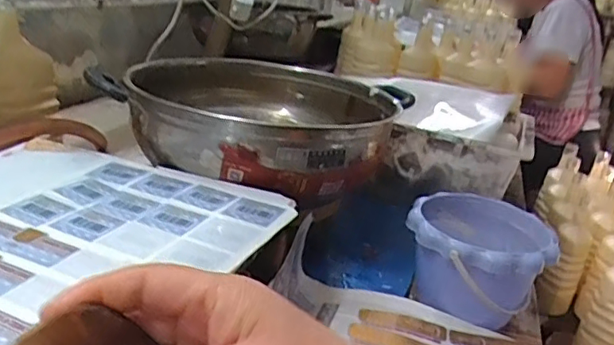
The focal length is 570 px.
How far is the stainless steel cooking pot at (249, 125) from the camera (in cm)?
72.7
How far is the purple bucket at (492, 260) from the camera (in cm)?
65.1
